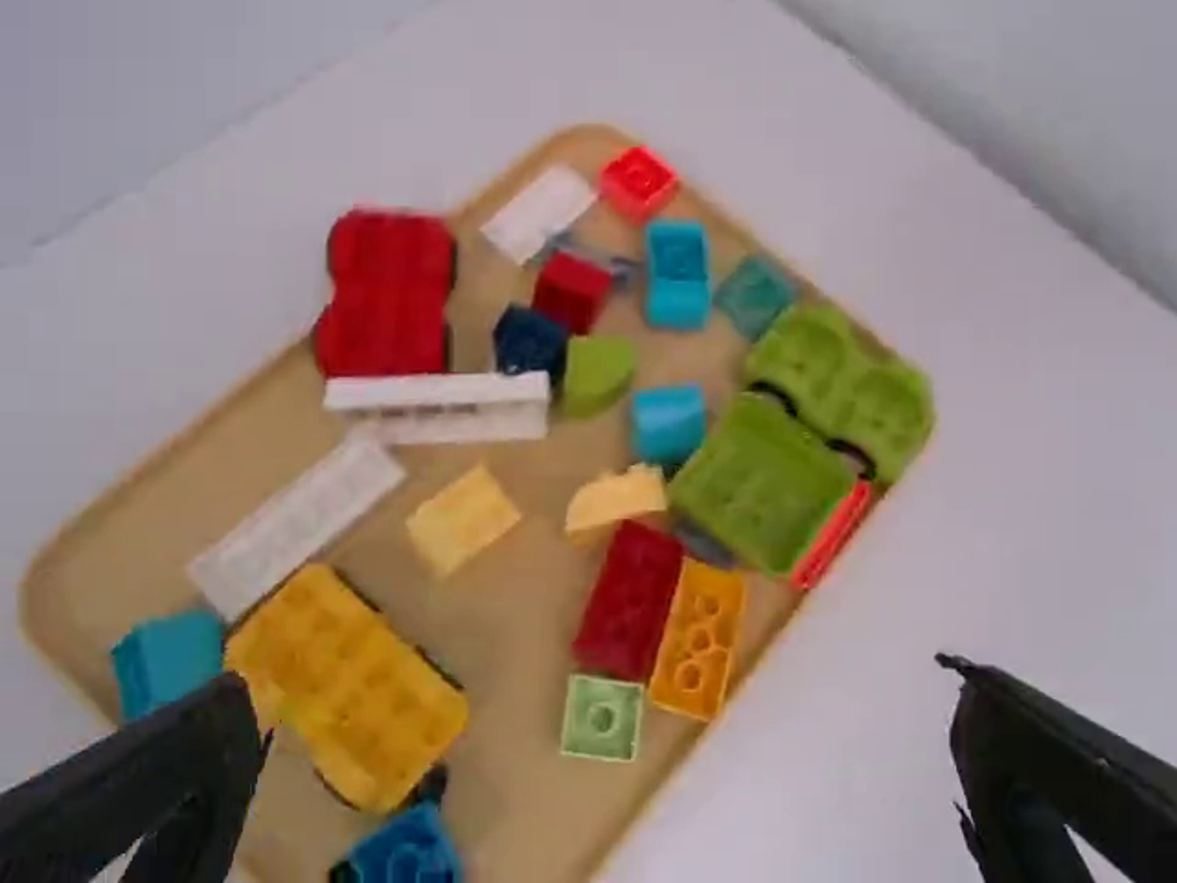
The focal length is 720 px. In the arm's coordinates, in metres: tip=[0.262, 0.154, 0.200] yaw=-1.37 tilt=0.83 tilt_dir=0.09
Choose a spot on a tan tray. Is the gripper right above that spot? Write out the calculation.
Tan tray: at (514, 644)
Where the gripper would land: (541, 721)
Offset right in the image ≈ -0.014 m
Offset up in the image ≈ 0.033 m
Image right, in the arm's axes = (cos(yaw), sin(yaw)) = (cos(-1.37), sin(-1.37)) = (0.199, -0.980)
Image up, in the arm's axes = (-sin(yaw), cos(yaw)) = (0.980, 0.199)
Move = offset right × image right + offset up × image up = -0.014 × (0.199, -0.980) + 0.033 × (0.980, 0.199) = (0.030, 0.020) m
Target = tip + move = (0.262, 0.154) + (0.030, 0.020) = (0.292, 0.174) m
Length of the move = √(0.030² + 0.020²) = 0.036 m
Lined up (within 0.02 m)? 0.036 ≥ 0.02, so no
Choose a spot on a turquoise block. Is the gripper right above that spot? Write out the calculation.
Turquoise block: at (166, 663)
Where the gripper would land: (541, 721)
Offset right in the image ≈ -0.151 m
Offset up in the image ≈ 0.021 m
Image right, in the arm's axes = (cos(yaw), sin(yaw)) = (cos(-1.37), sin(-1.37)) = (0.199, -0.980)
Image up, in the arm's axes = (-sin(yaw), cos(yaw)) = (0.980, 0.199)
Move = offset right × image right + offset up × image up = -0.151 × (0.199, -0.980) + 0.021 × (0.980, 0.199) = (-0.009, 0.152) m
Target = tip + move = (0.262, 0.154) + (-0.009, 0.152) = (0.253, 0.306) m
Length of the move = √((-0.009)² + 0.152²) = 0.152 m
Lined up (within 0.02 m)? 0.152 ≥ 0.02, so no
